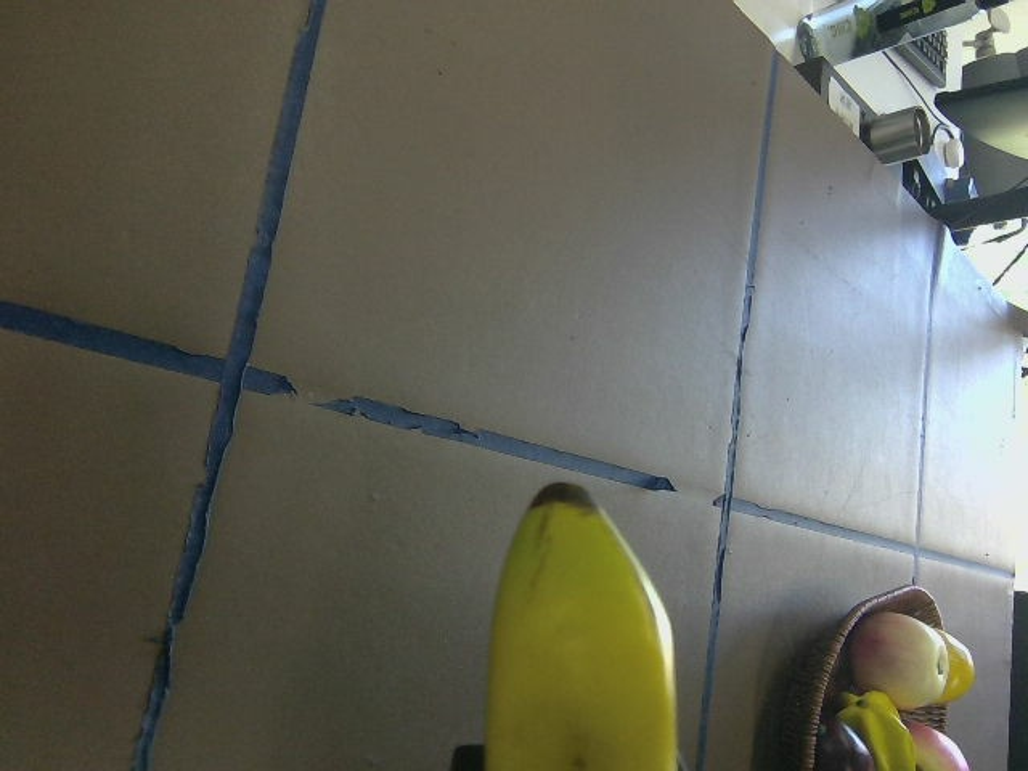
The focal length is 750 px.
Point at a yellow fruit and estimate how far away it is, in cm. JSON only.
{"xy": [580, 651], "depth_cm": 11.8}
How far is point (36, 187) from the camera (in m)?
0.272
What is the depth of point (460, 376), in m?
0.403
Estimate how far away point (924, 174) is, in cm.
110.5
